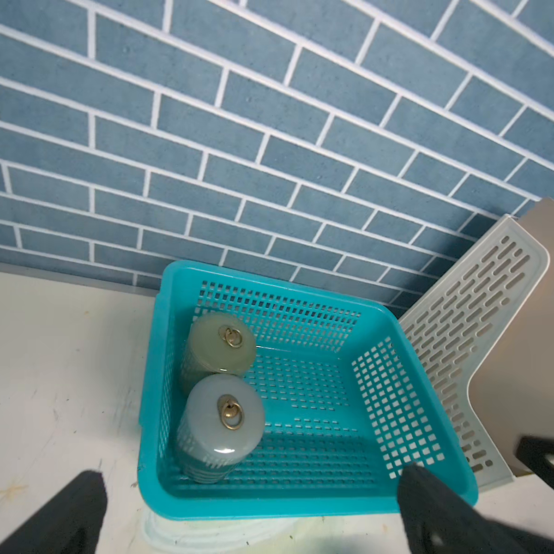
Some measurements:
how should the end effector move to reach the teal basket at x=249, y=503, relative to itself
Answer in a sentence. Measured from the fingertips in the gripper frame, the teal basket at x=249, y=503 lies 1 mm left, 159 mm down and 88 mm forward.
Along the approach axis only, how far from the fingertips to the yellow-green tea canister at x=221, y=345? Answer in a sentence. The gripper's remaining advance to be level with the yellow-green tea canister at x=221, y=345 is 223 mm.
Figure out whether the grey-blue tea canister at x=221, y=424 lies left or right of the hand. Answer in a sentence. Measured against the claw, the grey-blue tea canister at x=221, y=424 lies left.
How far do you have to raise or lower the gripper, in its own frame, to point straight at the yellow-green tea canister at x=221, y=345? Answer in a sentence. The gripper's vertical error to the yellow-green tea canister at x=221, y=345, expressed in its own frame, is 114 mm down.
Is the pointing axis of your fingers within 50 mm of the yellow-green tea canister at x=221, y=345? no
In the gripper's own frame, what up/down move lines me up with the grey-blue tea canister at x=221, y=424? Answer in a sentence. The gripper's vertical error to the grey-blue tea canister at x=221, y=424, expressed in its own frame, is 141 mm down.
